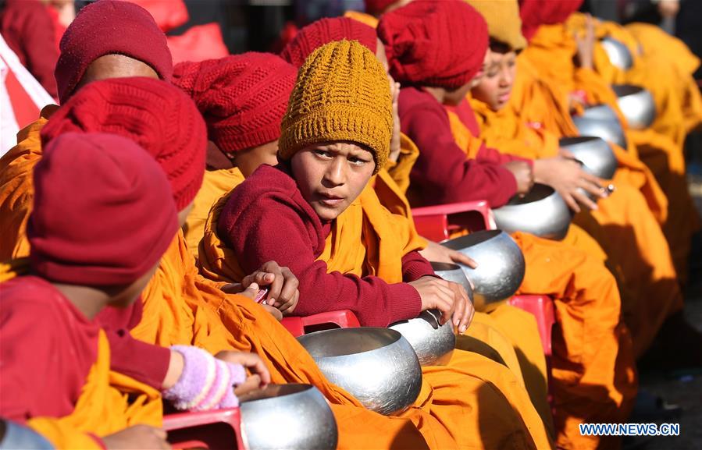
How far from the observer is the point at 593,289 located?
28.4 feet

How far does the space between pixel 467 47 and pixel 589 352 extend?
4.58 feet

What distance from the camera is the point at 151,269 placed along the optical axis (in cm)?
390

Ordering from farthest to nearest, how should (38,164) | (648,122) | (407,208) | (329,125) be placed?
(648,122) → (407,208) → (329,125) → (38,164)

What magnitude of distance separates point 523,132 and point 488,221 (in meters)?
2.84

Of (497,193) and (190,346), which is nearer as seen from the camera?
(190,346)

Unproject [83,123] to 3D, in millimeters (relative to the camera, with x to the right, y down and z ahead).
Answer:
(-495, -188, 4105)

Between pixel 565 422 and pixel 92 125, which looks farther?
pixel 565 422

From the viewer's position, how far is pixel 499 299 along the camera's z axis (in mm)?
7445

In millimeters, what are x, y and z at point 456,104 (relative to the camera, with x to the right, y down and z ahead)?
(460, -524, 9656)

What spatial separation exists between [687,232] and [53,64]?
472 centimetres

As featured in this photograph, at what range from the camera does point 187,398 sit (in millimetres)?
4180

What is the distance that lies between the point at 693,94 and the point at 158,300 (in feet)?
45.3

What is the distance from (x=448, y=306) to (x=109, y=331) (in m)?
2.33

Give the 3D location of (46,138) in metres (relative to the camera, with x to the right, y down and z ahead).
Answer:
(-0.58, -0.16, 4.20)

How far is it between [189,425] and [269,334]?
891 mm

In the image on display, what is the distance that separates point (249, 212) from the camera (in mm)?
5820

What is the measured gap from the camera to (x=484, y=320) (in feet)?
24.3

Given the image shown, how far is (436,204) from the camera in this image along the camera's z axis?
8.94 m

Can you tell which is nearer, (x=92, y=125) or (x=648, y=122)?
(x=92, y=125)

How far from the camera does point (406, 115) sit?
873 cm

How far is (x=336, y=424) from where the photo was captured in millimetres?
4371

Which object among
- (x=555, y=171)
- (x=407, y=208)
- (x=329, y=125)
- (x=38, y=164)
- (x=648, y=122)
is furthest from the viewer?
(x=648, y=122)
